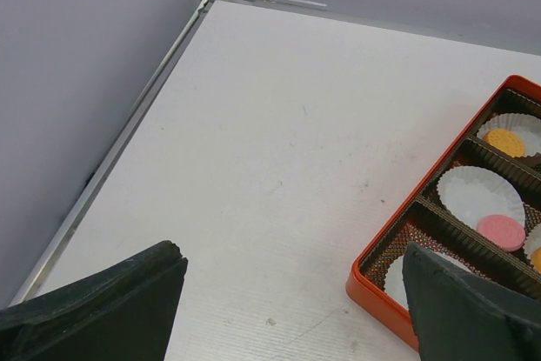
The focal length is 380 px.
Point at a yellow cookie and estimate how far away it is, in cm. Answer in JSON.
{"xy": [500, 137], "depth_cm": 44.0}
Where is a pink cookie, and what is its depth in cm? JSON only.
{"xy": [500, 227], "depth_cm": 38.4}
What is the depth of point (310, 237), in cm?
39.5
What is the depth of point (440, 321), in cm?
10.7
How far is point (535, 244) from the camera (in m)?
0.38
